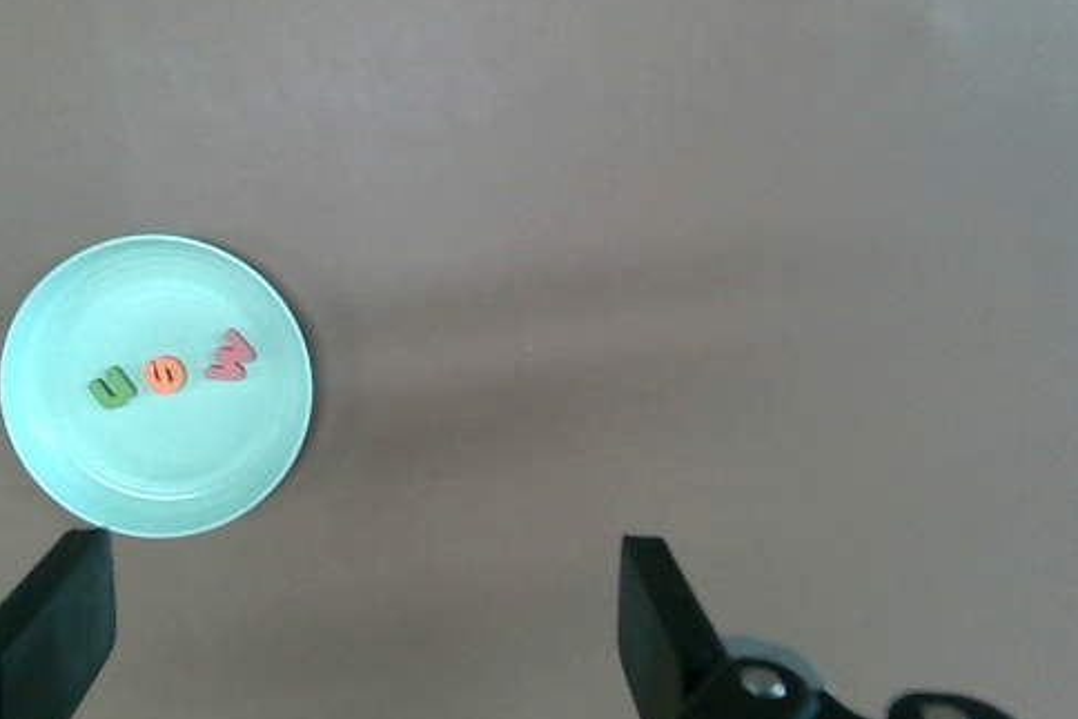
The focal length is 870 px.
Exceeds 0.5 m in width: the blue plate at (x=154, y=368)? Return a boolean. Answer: False
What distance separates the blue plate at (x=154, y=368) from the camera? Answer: Approximately 0.564 m.
